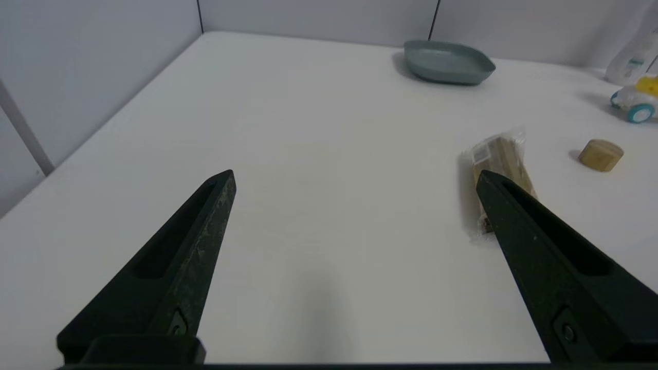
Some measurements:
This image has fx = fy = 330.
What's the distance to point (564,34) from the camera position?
Maybe 56.1 centimeters.
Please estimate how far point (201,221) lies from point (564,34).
I get 69.8 centimeters.
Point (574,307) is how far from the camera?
7.3 centimeters from the camera.
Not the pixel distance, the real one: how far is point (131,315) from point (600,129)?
I get 52.7 centimeters.
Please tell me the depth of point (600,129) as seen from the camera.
41.3 centimeters or so.
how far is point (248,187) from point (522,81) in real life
Roughly 46.8 centimeters in a straight line.
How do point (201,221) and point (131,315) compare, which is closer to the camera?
Point (131,315), I think.
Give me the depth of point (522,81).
Point (522,81) sits about 51.6 centimeters away.
